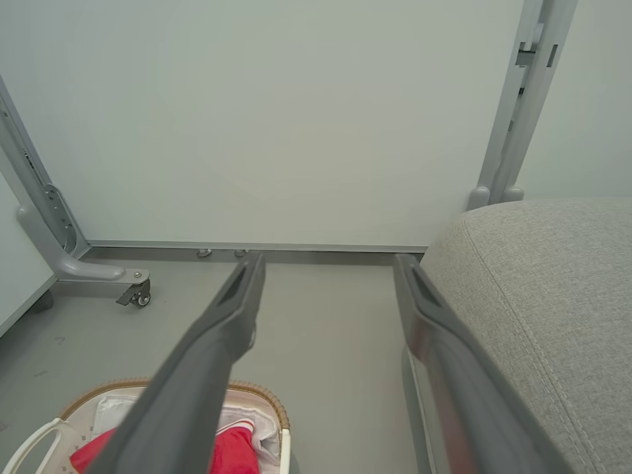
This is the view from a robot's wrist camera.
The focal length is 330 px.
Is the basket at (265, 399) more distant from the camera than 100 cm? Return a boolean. false
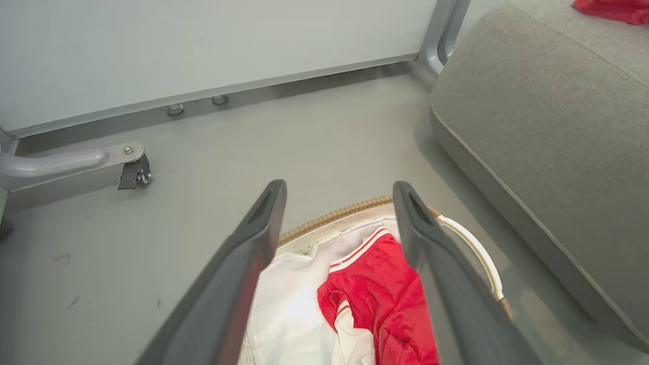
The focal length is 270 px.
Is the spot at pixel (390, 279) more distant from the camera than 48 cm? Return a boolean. false
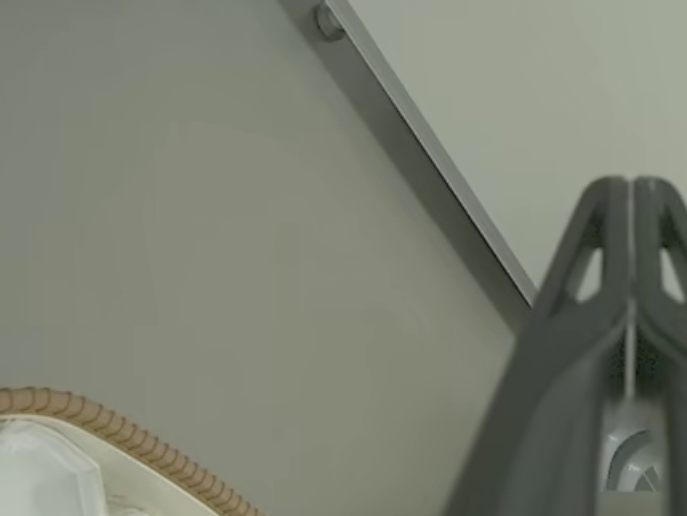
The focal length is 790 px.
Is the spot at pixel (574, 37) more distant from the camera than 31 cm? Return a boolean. true
